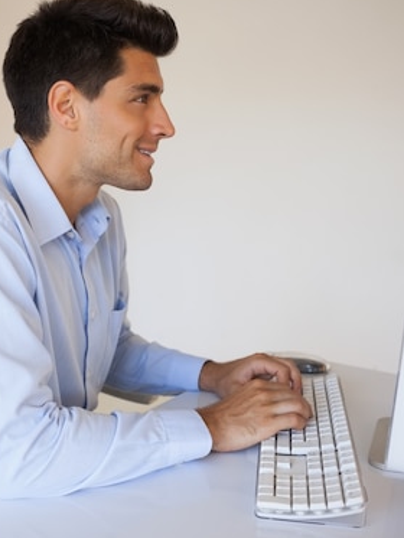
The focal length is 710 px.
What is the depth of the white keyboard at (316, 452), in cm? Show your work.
Opposite edges: (310, 374), (310, 522)
Actual size ≈ 17.1 cm
Size in pixels = 522 - 374 = 148 px
Distance = focal length × actual size / size in pixels = 710 × 17.1 / 148 = 82.0 cm
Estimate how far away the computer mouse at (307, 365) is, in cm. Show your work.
Opposite edges: (289, 361), (326, 364)
Actual size ≈ 6.9 cm
Size in pixels = √((326 - 289)² + (364 - 361)²) = 37 px
Distance = focal length × actual size / size in pixels = 710 × 6.9 / 37 = 132.4 cm
